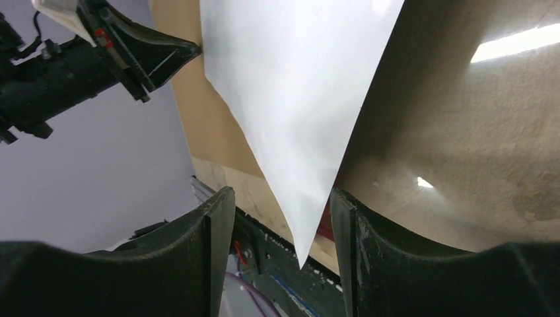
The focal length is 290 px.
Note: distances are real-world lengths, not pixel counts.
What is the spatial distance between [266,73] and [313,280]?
0.201 m

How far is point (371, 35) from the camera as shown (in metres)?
0.138

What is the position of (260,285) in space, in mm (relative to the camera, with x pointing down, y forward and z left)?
(189, 443, 39)

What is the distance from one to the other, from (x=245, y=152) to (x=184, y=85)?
25.8 centimetres

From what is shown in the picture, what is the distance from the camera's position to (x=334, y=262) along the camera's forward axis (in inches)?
9.71

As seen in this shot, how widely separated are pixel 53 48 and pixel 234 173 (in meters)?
0.243

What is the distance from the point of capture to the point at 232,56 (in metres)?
0.291

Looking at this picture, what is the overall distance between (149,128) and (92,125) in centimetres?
11.4

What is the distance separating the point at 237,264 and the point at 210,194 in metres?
0.171

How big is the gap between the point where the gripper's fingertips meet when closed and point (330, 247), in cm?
11.7

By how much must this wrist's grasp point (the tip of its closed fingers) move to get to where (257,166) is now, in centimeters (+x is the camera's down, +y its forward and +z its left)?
(-1.2, 17.4, 2.9)

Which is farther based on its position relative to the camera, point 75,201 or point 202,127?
point 75,201

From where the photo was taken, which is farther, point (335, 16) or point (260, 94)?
point (260, 94)

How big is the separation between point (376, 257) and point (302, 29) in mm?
154

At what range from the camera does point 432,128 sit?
13.1cm

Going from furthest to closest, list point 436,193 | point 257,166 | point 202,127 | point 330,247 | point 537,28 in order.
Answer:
point 202,127
point 257,166
point 330,247
point 436,193
point 537,28

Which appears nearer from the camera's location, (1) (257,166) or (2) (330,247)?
(2) (330,247)

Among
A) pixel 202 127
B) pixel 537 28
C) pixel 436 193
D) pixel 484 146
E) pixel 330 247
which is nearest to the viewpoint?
pixel 537 28

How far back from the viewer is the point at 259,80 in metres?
0.251

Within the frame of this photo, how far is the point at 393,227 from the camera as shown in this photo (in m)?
0.091

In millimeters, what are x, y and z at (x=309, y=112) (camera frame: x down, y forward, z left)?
(-35, 199, -16)

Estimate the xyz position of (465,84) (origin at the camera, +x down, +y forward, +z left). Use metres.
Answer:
(-0.032, 0.113, -0.072)

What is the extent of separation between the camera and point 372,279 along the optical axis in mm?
79

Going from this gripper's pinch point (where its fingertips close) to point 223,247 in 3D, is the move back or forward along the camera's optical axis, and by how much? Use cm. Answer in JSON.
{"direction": "back", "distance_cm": 3.0}

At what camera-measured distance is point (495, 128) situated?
0.108m

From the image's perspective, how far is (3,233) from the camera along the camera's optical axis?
0.566 metres

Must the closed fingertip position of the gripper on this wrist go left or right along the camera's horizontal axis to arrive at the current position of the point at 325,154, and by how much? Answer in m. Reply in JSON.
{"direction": "right", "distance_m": 0.029}
